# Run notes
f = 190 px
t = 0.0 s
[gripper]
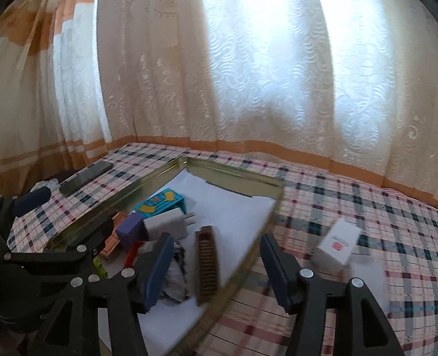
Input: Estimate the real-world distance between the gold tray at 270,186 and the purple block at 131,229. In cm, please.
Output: It comes to 19.3 cm.
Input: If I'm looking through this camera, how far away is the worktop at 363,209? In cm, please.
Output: 25.6 cm from the camera.
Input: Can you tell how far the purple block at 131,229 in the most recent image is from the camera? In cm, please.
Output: The depth is 18.5 cm.
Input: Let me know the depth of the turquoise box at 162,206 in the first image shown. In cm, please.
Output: Depth: 23.4 cm.
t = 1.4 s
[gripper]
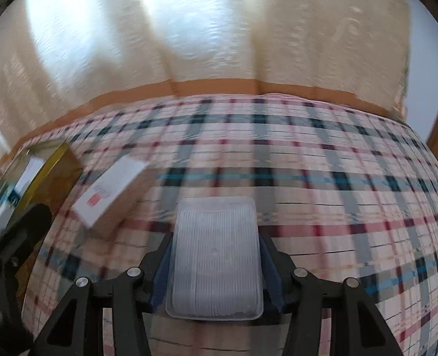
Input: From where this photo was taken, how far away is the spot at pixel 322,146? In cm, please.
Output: Roughly 19.2 cm.
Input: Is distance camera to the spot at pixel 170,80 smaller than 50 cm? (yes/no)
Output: Yes.
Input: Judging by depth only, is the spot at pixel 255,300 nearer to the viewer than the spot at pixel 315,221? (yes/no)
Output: Yes.
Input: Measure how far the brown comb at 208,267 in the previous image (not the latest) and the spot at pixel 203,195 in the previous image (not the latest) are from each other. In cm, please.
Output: That's roughly 14.5 cm.
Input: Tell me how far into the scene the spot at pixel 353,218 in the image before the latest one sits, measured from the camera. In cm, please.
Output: About 24.3 cm.
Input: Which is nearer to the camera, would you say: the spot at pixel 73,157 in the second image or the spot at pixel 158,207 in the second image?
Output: The spot at pixel 158,207 in the second image sits closer.
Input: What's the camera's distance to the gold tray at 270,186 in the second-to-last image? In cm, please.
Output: Depth: 26.0 cm.
